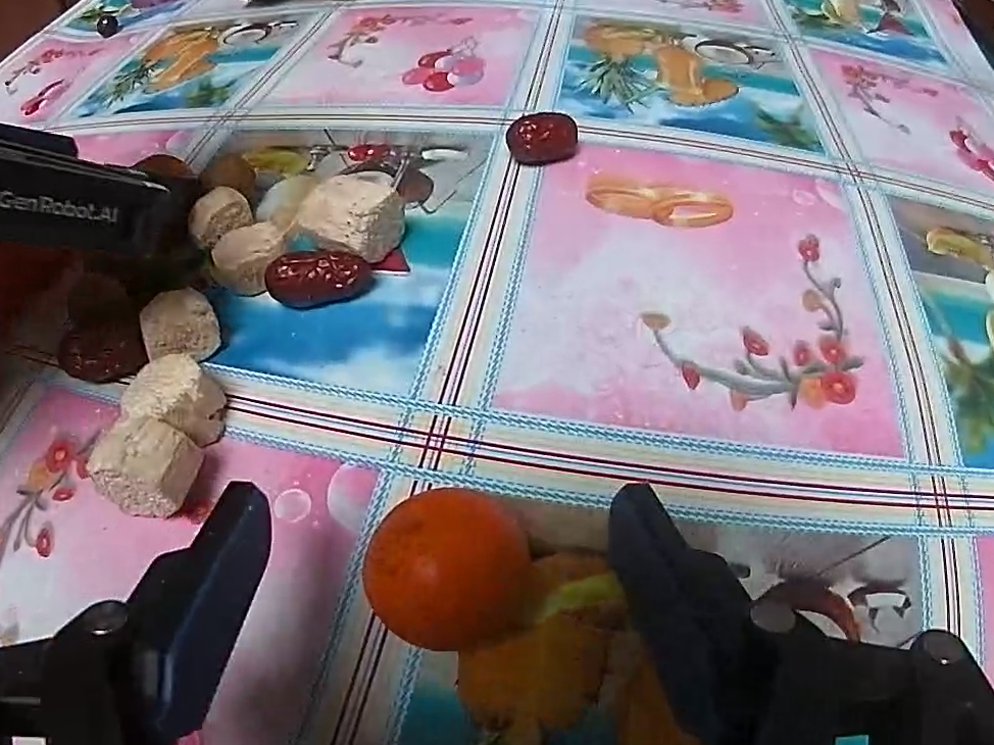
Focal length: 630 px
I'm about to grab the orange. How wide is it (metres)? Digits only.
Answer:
0.033
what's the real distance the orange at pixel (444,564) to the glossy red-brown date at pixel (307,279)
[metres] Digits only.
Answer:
0.107
